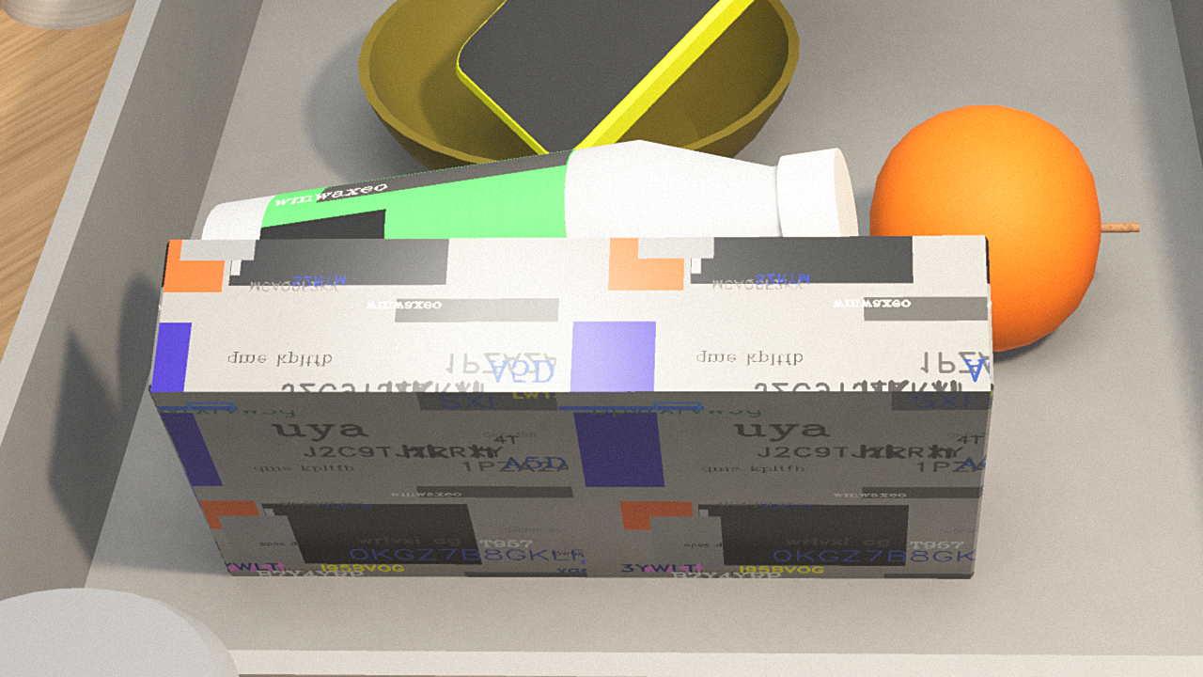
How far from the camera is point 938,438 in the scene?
618 millimetres

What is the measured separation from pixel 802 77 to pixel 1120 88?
95 millimetres

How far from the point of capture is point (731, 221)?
655mm

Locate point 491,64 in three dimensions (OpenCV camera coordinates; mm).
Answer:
(-31, -76, 793)

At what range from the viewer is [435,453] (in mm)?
633

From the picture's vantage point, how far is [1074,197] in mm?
718

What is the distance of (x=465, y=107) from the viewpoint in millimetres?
846

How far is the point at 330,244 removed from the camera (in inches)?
24.66

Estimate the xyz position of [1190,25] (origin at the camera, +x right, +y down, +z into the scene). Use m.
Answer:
(0.173, -0.092, 0.843)

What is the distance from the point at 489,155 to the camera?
832 mm

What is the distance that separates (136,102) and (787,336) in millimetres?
222

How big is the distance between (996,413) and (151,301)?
225mm

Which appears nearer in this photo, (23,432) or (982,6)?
(23,432)

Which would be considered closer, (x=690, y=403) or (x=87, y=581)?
(x=690, y=403)

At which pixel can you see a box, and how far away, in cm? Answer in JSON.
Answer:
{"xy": [582, 404], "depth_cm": 61.0}

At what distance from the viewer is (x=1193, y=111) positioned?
83.7cm

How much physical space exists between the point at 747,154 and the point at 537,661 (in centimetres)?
30.1

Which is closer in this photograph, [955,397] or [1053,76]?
[955,397]
